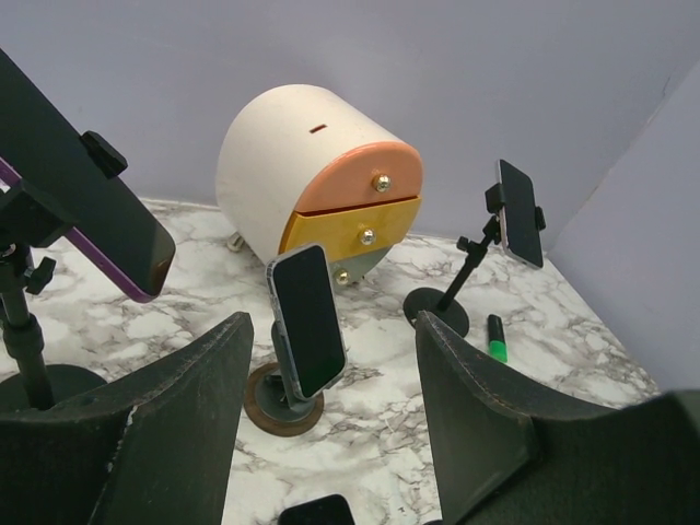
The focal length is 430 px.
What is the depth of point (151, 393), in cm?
8.0
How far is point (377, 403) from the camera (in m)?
0.533
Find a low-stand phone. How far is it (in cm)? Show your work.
Pixel: (276, 399)
Edge pixels: (286, 436), (318, 245)
Size in the image = sqrt((318 - 286)^2 + (436 - 245)^2) = 194 px
Actual size: about 20.9 cm
Distance from the camera = focal length * actual size / size in the image = 430 * 20.9 / 194 = 46.3 cm
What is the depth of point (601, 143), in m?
0.856
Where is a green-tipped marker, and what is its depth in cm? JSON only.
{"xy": [497, 339], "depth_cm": 68.6}
